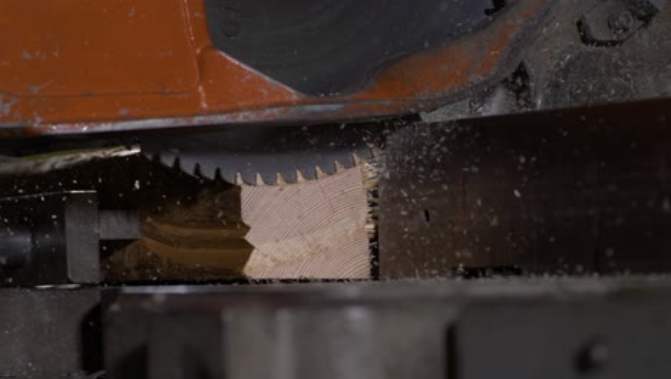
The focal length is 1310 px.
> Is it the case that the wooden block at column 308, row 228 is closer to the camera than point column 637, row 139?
no
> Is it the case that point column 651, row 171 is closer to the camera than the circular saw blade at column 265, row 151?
yes
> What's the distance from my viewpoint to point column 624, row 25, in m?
1.06 m, roughly.
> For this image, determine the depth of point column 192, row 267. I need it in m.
1.06 m from the camera.
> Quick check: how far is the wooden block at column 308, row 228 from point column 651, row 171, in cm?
Looks like 29 cm.
